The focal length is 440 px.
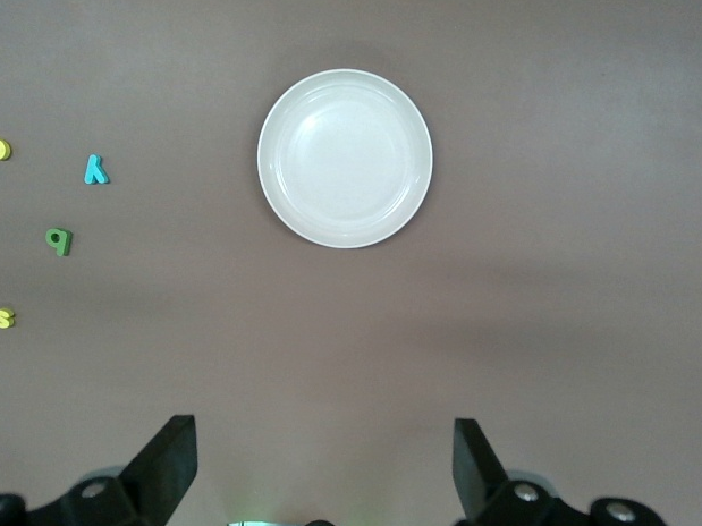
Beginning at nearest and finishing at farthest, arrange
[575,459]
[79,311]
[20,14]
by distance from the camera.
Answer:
[20,14], [79,311], [575,459]

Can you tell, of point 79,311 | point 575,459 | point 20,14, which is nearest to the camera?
point 20,14

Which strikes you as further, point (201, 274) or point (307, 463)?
point (307, 463)

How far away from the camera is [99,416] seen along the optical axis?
59.9cm

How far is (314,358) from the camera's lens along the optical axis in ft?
1.90

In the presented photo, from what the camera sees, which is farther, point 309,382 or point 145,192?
point 309,382

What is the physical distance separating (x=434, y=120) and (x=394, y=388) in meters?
0.35

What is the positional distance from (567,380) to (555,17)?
450 mm

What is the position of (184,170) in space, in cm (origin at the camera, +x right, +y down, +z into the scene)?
(-19.7, -10.9, 52.2)

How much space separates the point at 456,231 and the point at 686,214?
28.8cm

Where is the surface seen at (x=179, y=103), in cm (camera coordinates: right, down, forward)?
(-19.5, -18.2, 50.3)

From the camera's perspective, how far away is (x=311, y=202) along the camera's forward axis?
0.53m

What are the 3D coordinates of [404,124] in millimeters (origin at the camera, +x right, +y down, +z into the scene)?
(61, -158, 499)

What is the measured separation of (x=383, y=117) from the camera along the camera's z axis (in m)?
0.50

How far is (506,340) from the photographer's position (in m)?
0.57

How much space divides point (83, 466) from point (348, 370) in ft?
1.33

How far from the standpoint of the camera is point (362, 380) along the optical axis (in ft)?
1.92

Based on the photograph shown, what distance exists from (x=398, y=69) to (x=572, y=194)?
25.6 cm

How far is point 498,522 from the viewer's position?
0.305 ft

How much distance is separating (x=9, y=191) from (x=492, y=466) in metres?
0.62

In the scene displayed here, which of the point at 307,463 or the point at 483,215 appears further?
the point at 307,463

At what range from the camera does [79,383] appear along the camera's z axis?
1.926 feet

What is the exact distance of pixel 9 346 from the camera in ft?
1.88
